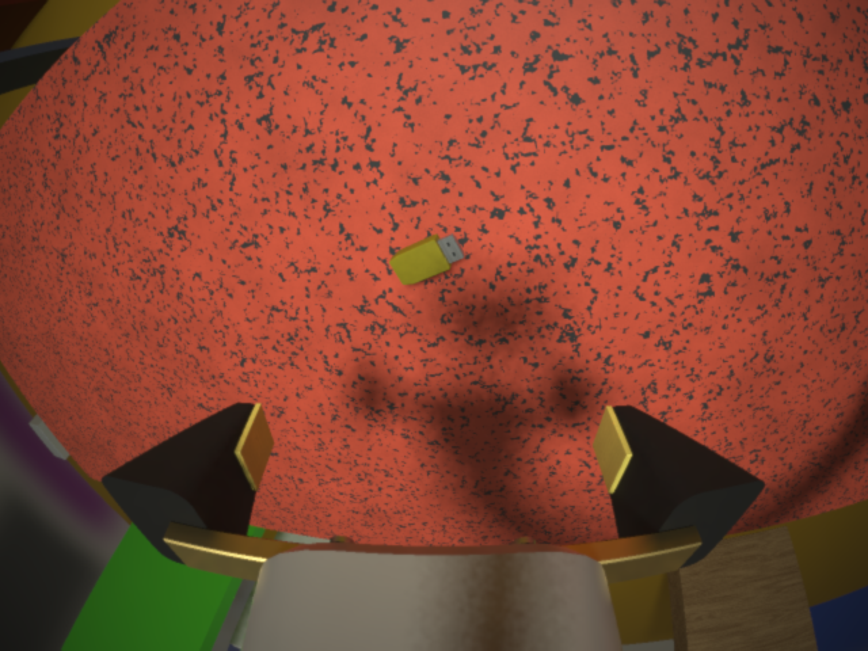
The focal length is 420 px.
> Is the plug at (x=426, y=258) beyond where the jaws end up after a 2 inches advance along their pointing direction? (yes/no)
yes
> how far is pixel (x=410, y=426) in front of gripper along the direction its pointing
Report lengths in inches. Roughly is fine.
5
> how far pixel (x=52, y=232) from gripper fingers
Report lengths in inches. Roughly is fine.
16
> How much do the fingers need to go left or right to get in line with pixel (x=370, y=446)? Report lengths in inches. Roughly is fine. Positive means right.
-2
